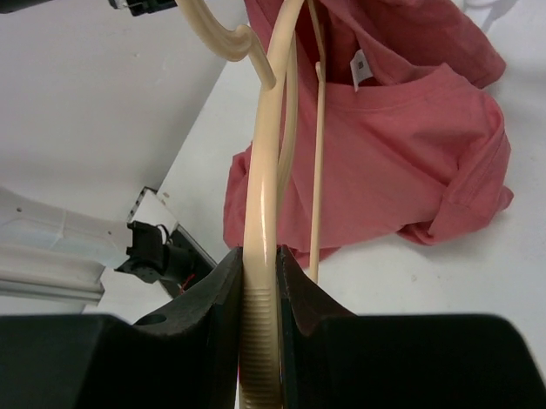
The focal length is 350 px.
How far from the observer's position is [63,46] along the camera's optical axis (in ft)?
2.166

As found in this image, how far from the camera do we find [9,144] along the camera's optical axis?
680 mm

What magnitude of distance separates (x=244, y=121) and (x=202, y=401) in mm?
665

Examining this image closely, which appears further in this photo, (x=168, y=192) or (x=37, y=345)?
(x=168, y=192)

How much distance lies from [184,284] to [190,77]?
0.492 m

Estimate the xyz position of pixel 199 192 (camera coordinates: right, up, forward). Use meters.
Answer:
(-0.154, 0.025, 0.726)

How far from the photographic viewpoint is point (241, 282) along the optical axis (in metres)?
0.115

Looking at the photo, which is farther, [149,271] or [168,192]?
[168,192]

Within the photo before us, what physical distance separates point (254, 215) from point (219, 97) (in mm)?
716

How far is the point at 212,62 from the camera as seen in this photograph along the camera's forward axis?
0.841m

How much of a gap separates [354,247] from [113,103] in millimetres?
620

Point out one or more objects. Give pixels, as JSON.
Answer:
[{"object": "hanger", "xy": [262, 170]}]

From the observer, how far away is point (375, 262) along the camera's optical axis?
42.4 cm

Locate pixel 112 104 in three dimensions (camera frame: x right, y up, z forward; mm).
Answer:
(-355, 221, 759)

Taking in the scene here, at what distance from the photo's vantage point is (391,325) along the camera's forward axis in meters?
0.033

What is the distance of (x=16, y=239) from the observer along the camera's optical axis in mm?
433

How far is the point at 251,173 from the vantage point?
5.40 inches

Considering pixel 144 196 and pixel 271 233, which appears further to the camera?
pixel 144 196
